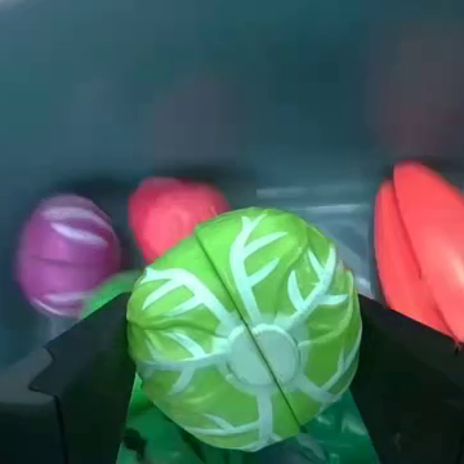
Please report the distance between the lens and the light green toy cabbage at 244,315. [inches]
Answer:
Close to 3.1 in.
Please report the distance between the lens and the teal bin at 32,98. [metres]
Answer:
It's 0.145 m away.
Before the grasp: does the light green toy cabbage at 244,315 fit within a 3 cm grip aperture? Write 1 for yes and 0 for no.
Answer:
0
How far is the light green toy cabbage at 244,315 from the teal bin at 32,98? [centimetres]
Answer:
I get 11.2 cm.
